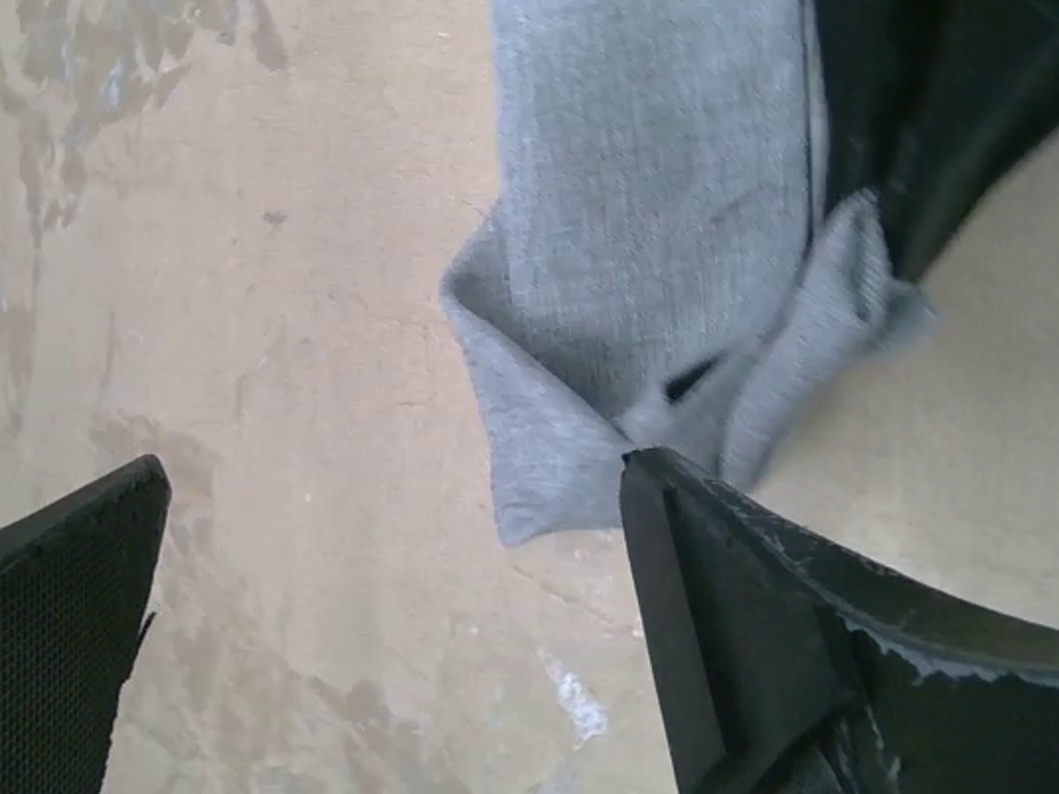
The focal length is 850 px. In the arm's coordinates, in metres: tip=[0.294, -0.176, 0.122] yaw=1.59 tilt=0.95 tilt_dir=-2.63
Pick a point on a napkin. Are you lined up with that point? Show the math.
Napkin: at (649, 182)
Going straight down, the gripper lands at: (574, 423)
Offset right in the picture ≈ 0.008 m
Offset up in the picture ≈ 0.061 m
Picture right, in the arm's axes = (cos(yaw), sin(yaw)) = (cos(1.59), sin(1.59)) = (-0.019, 1.000)
Picture up, in the arm's axes = (-sin(yaw), cos(yaw)) = (-1.000, -0.019)
Move = offset right * picture right + offset up * picture up = 0.008 * (-0.019, 1.000) + 0.061 * (-1.000, -0.019) = (-0.061, 0.007) m
Goal = tip + move = (0.294, -0.176) + (-0.061, 0.007) = (0.233, -0.169) m
Length of the move = sqrt((-0.061)^2 + 0.007^2) = 0.061 m
Lined up (within 0.02 m)? 0.061 >= 0.02, so no
